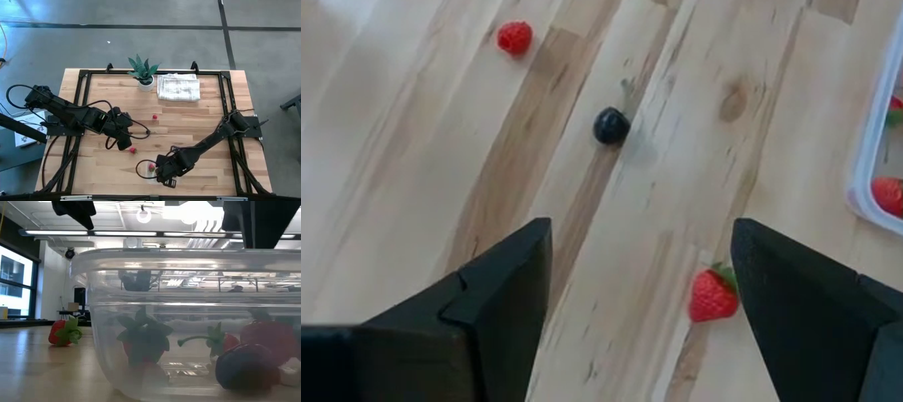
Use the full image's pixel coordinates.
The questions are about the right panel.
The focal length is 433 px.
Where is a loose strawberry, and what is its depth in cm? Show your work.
Position in the image: (712, 295)
Opposite edges: (713, 266), (713, 318)
Span in pixels = 318 − 266 = 52 px
Real span ≈ 3.3 cm
Distance = focal length × real span ÷ span in pixels = 433 × 3.3 ÷ 52 = 27.5 cm
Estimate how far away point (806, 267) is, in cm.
7.7
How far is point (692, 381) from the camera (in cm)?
28.5
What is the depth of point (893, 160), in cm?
31.7
